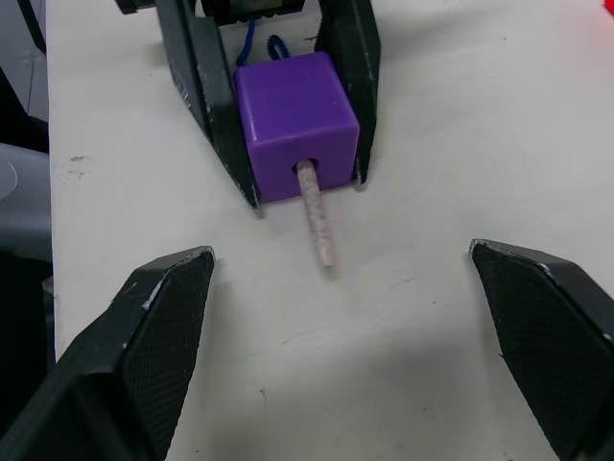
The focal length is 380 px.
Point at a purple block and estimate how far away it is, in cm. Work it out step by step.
Pixel: (297, 114)
Endpoints: (246, 136), (353, 115)
Size in the image = √((353 − 246)² + (136 − 115)²) = 109 px
Real size ≈ 2.9 cm
Depth = focal length × real size ÷ size in the image = 380 × 2.9 ÷ 109 = 10.1 cm
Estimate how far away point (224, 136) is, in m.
0.107
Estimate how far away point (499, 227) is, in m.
0.115
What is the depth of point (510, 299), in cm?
8.6
